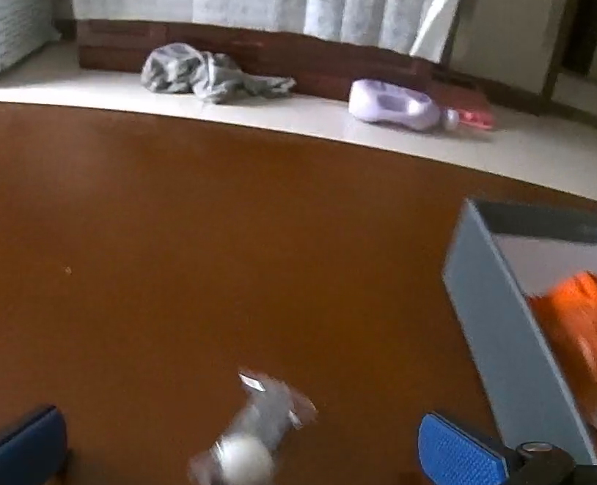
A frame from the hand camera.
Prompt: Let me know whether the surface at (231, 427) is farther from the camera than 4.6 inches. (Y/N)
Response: Y

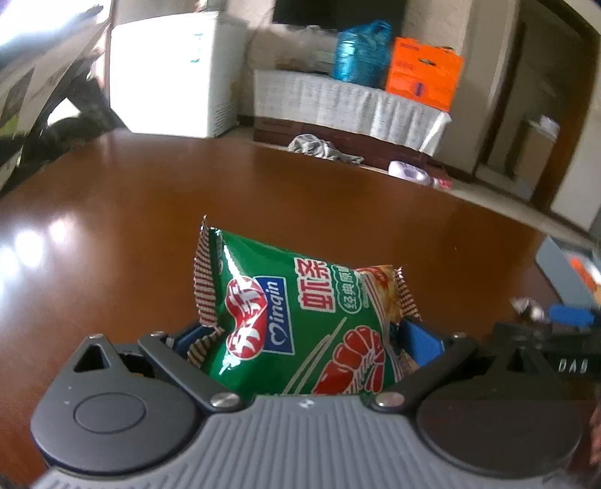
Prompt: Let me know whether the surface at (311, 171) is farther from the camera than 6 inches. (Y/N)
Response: Y

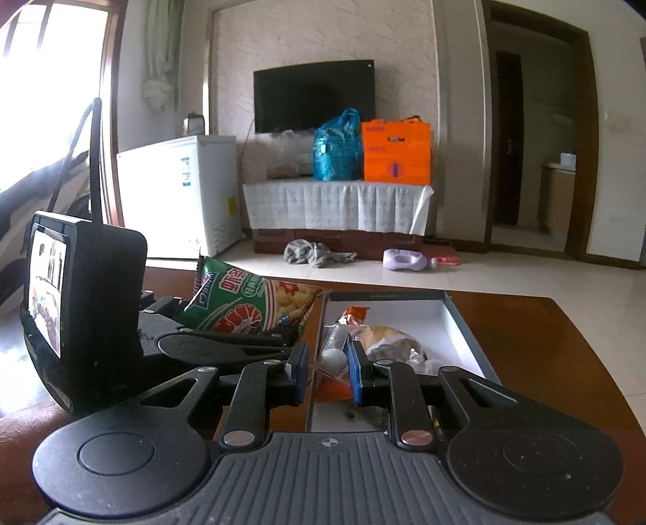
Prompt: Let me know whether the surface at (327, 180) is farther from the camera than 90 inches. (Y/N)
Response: N

